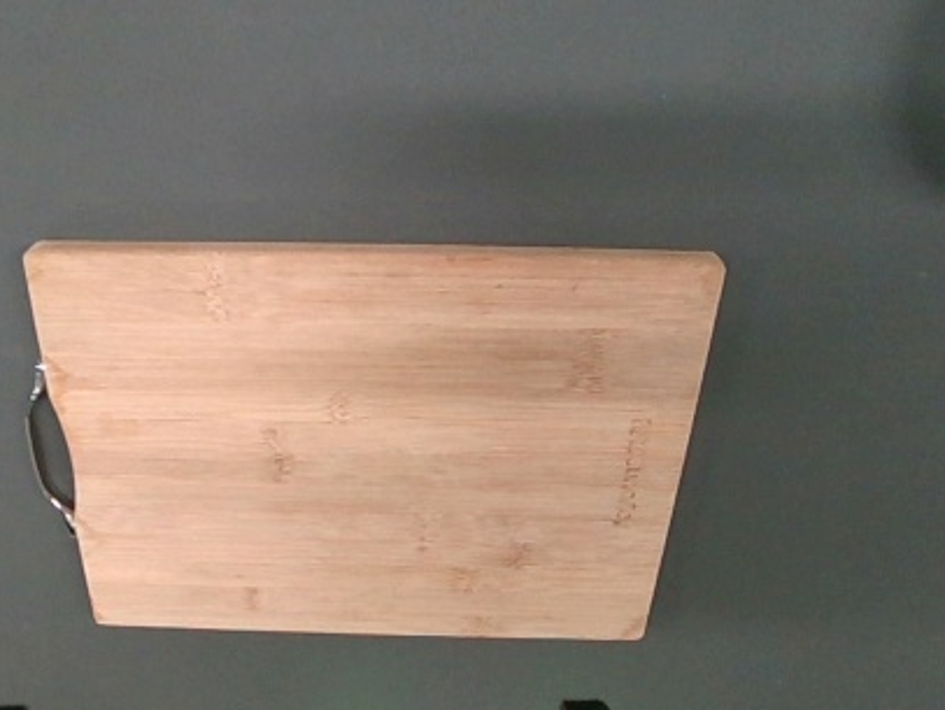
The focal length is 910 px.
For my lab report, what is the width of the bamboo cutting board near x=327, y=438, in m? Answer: roughly 0.324 m
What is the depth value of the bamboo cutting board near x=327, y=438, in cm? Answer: roughly 47.2 cm
